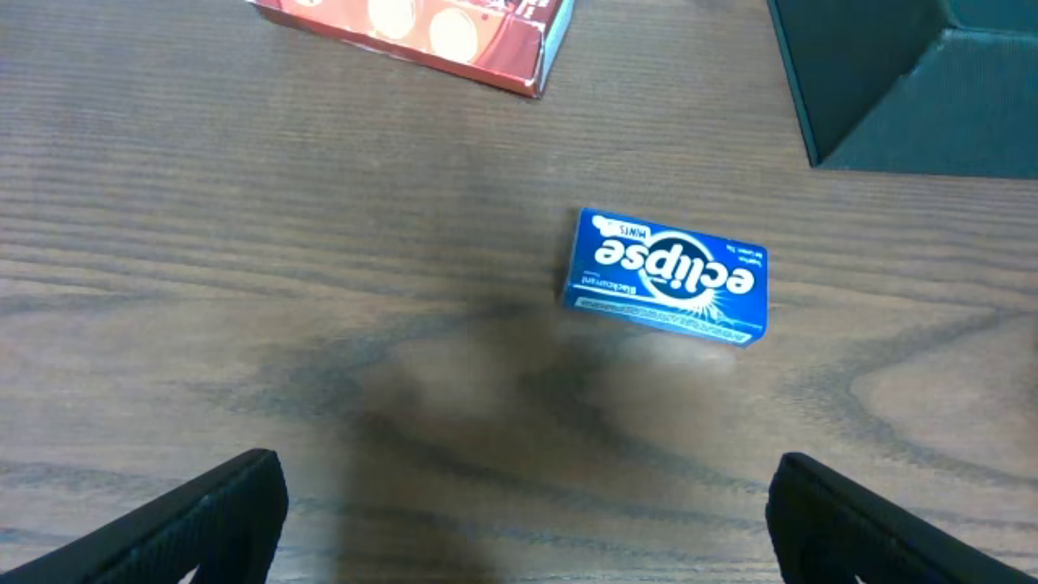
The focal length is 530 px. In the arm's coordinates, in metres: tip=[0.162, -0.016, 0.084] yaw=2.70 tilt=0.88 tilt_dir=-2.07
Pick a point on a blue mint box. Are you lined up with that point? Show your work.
Blue mint box: at (660, 276)
Spot straight below the gripper: (497, 502)
Offset right in the picture ~ 0.058 m
Offset up in the picture ~ 0.079 m
Picture right, in the arm's axes = (cos(yaw), sin(yaw)) = (cos(2.70), sin(2.70)) = (-0.904, 0.427)
Picture up, in the arm's axes = (-sin(yaw), cos(yaw)) = (-0.427, -0.904)
Move = offset right * picture right + offset up * picture up = 0.058 * (-0.904, 0.427) + 0.079 * (-0.427, -0.904) = (-0.086, -0.047) m
Target = tip + move = (0.162, -0.016) + (-0.086, -0.047) = (0.076, -0.063) m
Distance to move = sqrt((-0.086)**2 + (-0.047)**2) = 0.098 m
Lined up (within 0.02 m)? 0.098 >= 0.02, so no
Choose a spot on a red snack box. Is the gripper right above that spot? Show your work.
Red snack box: at (484, 39)
Spot straight below the gripper: (497, 502)
Offset right in the picture ~ -0.014 m
Offset up in the picture ~ 0.184 m
Picture right, in the arm's axes = (cos(yaw), sin(yaw)) = (cos(2.70), sin(2.70)) = (-0.904, 0.427)
Picture up, in the arm's axes = (-sin(yaw), cos(yaw)) = (-0.427, -0.904)
Move = offset right * picture right + offset up * picture up = -0.014 * (-0.904, 0.427) + 0.184 * (-0.427, -0.904) = (-0.066, -0.172) m
Target = tip + move = (0.162, -0.016) + (-0.066, -0.172) = (0.096, -0.188) m
Distance to move = sqrt((-0.066)**2 + (-0.172)**2) = 0.184 m
Lined up (within 0.02 m)? 0.184 >= 0.02, so no
